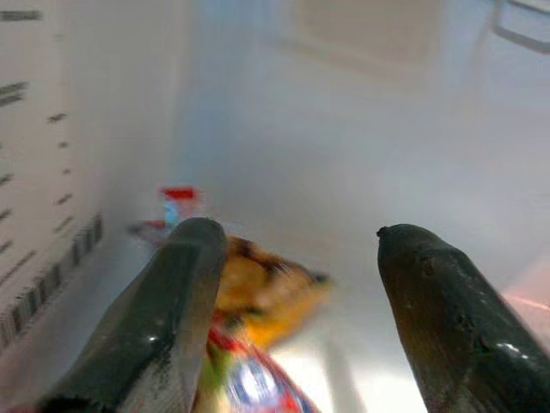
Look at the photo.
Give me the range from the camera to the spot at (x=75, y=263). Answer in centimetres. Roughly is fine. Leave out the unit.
13

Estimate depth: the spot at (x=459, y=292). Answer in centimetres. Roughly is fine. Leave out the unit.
6

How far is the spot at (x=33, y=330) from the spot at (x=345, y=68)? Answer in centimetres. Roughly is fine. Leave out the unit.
18

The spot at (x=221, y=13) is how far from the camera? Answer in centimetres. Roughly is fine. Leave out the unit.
17

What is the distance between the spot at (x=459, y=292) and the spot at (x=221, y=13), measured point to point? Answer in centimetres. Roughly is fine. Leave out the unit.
16

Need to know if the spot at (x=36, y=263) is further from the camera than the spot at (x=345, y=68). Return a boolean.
False

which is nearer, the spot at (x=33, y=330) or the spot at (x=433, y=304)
spot at (x=433, y=304)

